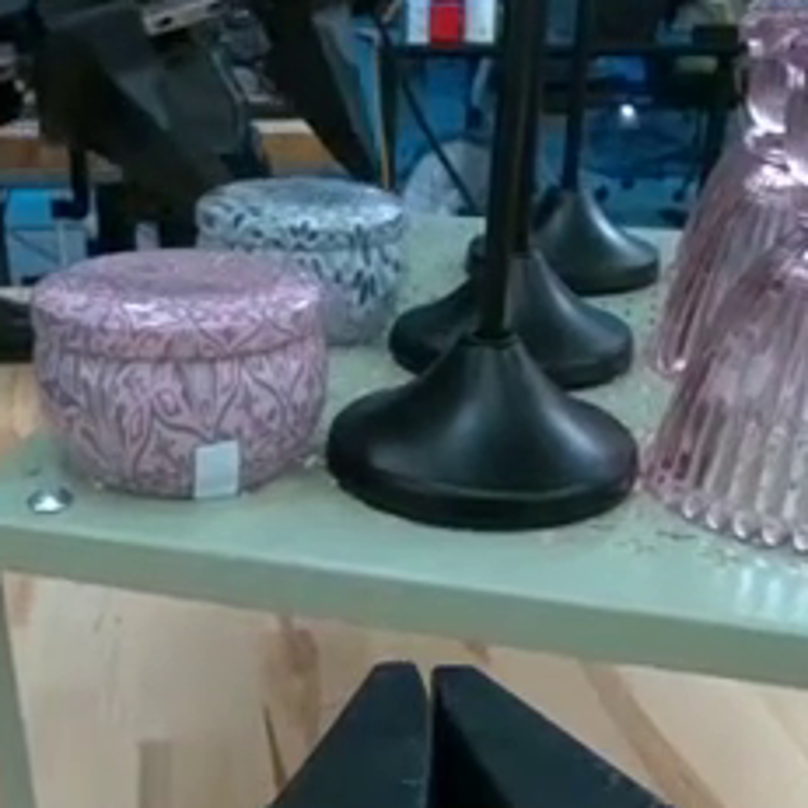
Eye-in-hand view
### After the wrist spins the camera 360 degrees about its viewing axis, where does the round lavender holder @ column 180, row 330 appear, left or right?
left

### With pixel columns counted from the left edge, is the centre column minus the round lavender holder @ column 180, row 330's column positive or negative?
positive

